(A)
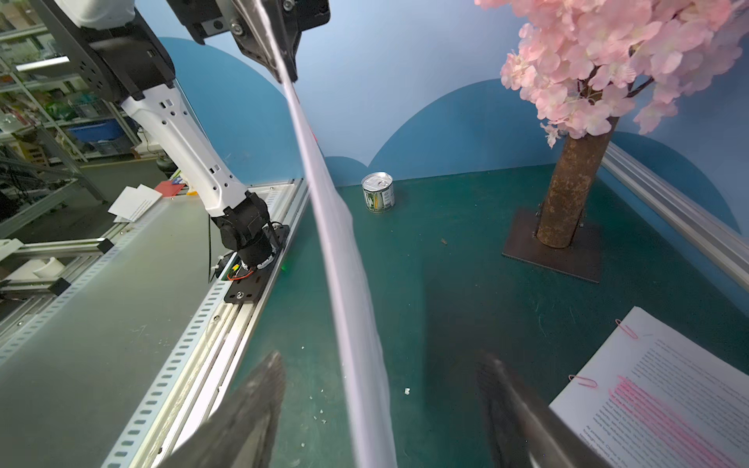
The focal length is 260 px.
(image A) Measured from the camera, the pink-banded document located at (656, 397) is 0.31 m away.
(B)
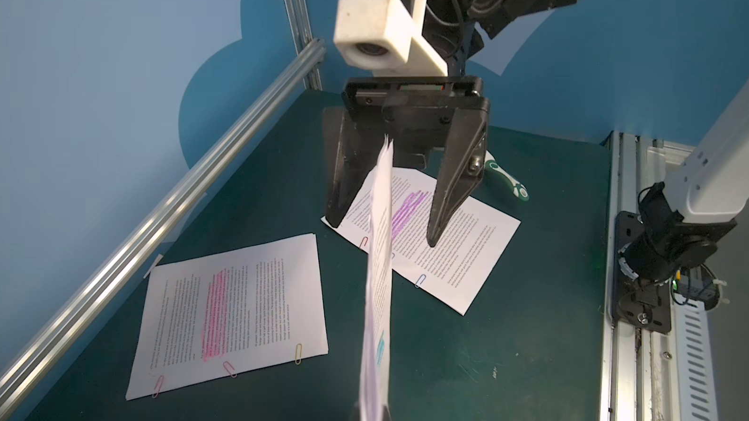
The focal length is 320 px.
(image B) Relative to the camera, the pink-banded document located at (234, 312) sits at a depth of 0.51 m.
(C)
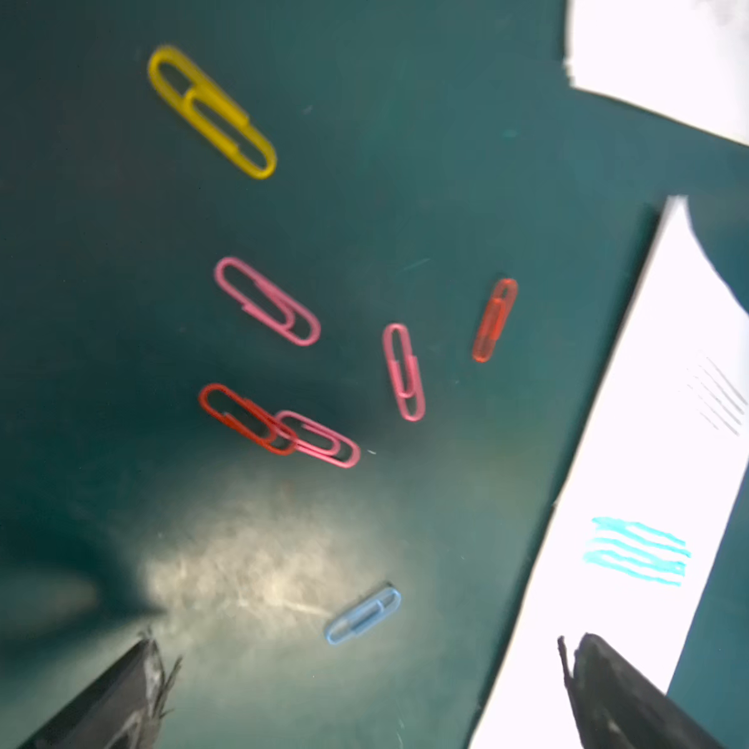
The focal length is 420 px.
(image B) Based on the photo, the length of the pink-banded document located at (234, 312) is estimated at 0.29 m.
